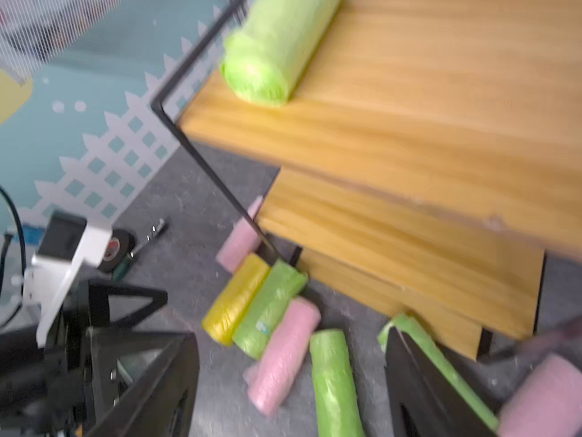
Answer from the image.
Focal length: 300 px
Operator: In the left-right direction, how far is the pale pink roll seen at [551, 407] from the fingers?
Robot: My estimate is 28.4 cm to the right.
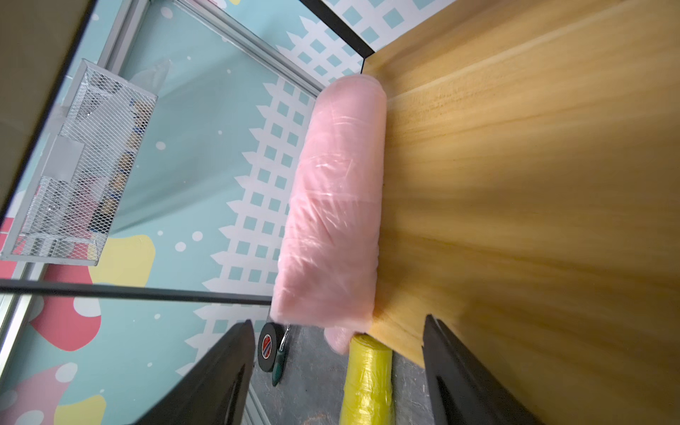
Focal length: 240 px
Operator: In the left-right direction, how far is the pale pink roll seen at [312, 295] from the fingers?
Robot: My estimate is 1.2 cm to the left.
